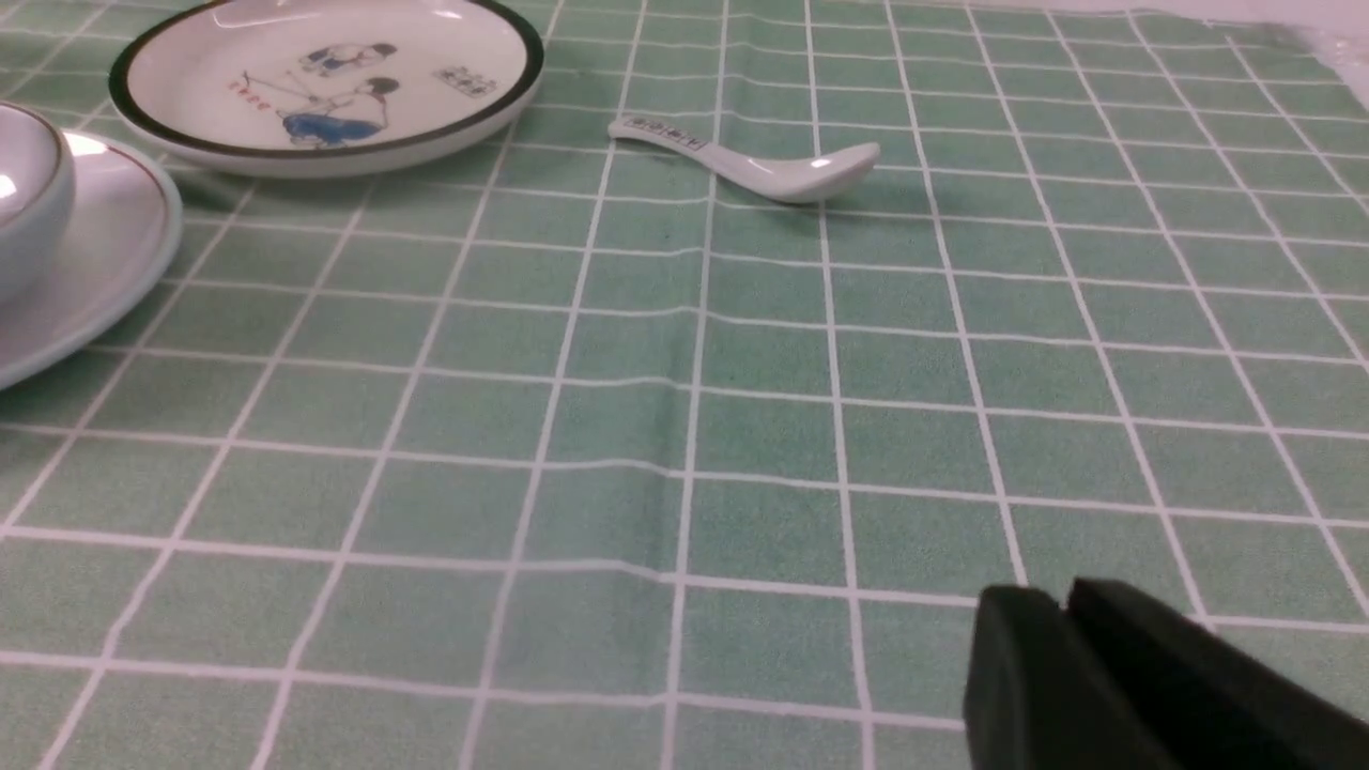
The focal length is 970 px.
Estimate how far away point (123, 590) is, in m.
0.263
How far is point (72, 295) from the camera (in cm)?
33.5
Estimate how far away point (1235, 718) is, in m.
0.085
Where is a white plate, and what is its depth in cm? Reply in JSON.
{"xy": [287, 89], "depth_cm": 46.2}
